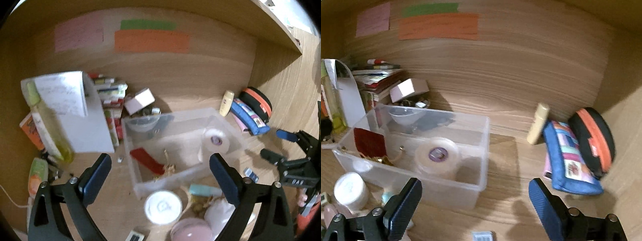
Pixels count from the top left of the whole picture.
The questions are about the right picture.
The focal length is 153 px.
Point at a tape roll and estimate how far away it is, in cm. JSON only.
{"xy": [439, 155], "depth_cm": 21.2}
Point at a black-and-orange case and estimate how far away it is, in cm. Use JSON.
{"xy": [593, 139], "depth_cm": 20.9}
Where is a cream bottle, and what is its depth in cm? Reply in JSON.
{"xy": [538, 124], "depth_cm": 31.2}
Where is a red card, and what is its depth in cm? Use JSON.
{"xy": [369, 142], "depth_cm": 24.1}
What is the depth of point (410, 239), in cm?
16.7
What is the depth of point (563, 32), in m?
0.219
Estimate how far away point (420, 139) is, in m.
0.328
